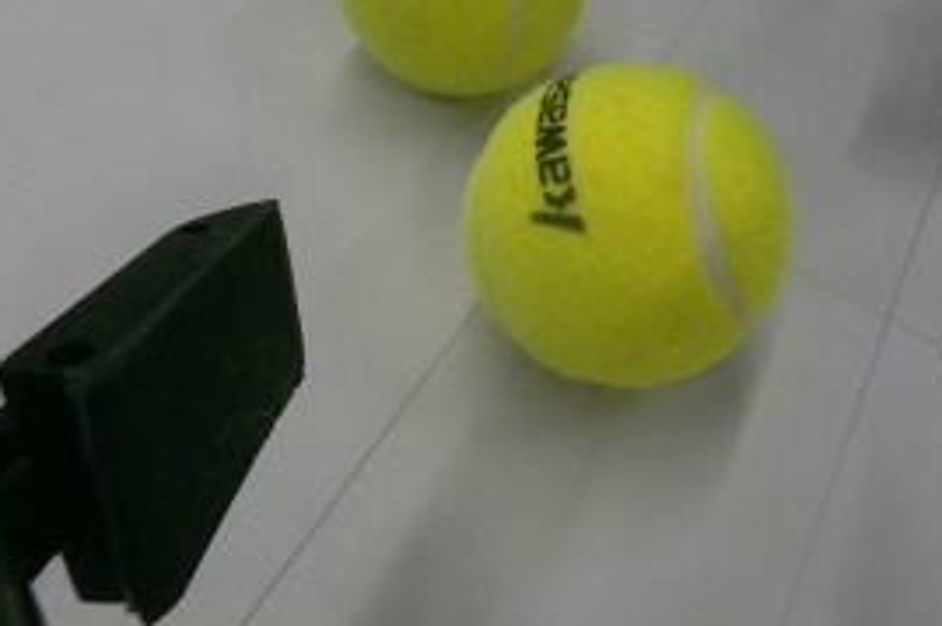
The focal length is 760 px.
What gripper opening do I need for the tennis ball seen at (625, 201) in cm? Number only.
6.1

